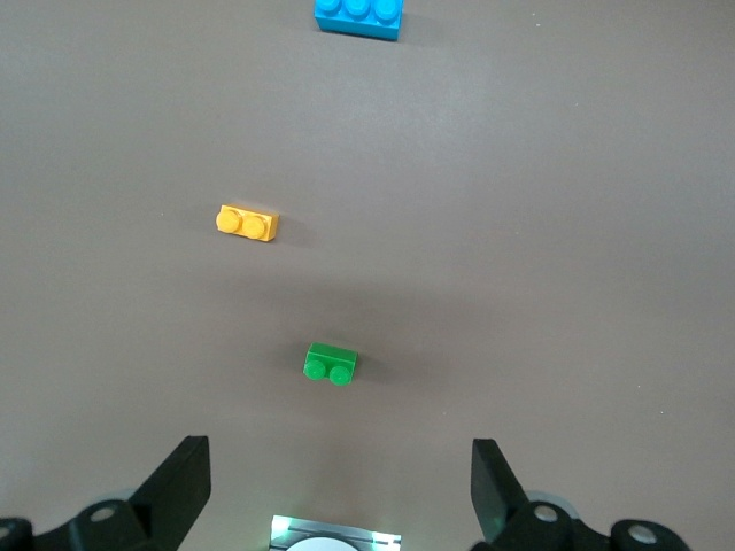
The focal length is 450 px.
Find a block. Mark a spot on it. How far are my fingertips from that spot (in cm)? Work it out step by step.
Where the fingertips would meet: at (343, 448), depth: about 16.4 cm
Block: at (365, 17), depth: about 48.0 cm
Forward = object depth - fingertip depth = 48.0 - 16.4 = 31.6 cm
Right of the fingertips: about 0.5 cm
Down from the fingertips: about -34.8 cm
Distance = sqrt(forward^2 + right^2 + down^2) = sqrt(31.6^2 + 0.5^2 + (-34.8)^2) = 47.0 cm
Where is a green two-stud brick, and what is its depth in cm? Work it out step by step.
Position in the image: (327, 362)
Edge pixels: (306, 358), (353, 370)
Apparent size = sqrt((353 - 306)^2 + (370 - 358)^2) = 49 px
Real size: about 6.2 cm
Distance = focal length * real size / apparent size = 450 * 6.2 / 49 = 56.9 cm
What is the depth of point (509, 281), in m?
0.578
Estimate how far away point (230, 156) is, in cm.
55.3
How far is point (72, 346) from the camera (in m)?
0.611
